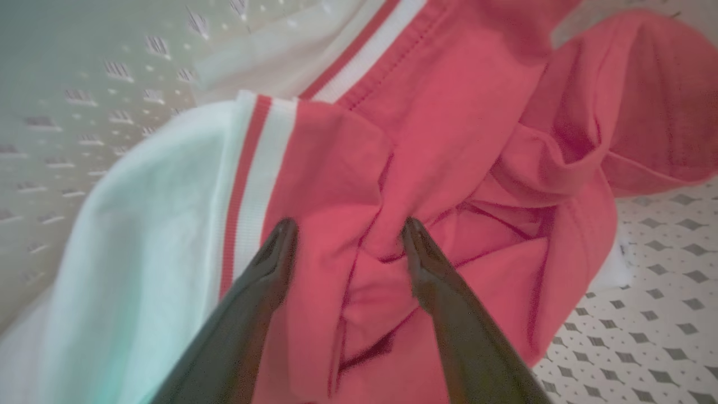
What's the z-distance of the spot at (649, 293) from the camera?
approximately 13.8 cm
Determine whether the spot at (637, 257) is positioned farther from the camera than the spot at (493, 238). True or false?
true
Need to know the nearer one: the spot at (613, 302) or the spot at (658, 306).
the spot at (658, 306)
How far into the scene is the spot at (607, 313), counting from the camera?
approximately 15.3 cm
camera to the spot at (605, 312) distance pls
approximately 15.4 cm
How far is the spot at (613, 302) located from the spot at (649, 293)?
approximately 2.0 cm
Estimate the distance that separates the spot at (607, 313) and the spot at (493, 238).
approximately 10.3 cm
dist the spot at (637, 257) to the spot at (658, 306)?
approximately 2.6 cm
